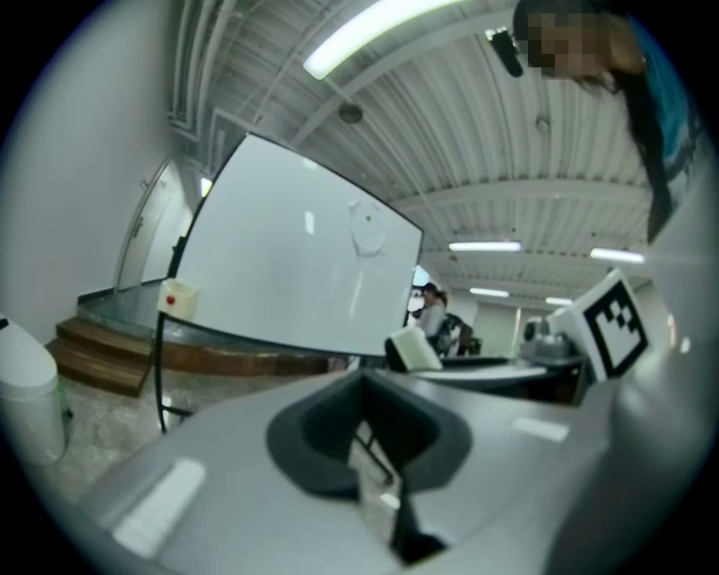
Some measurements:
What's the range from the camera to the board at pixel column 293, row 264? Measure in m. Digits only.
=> 0.711
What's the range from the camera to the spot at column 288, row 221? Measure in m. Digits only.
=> 0.689
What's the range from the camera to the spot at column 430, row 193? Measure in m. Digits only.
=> 2.190
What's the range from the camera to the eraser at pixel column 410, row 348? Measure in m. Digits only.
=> 0.136
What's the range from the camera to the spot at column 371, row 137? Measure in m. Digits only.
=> 1.556
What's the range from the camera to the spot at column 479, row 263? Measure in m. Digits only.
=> 3.742
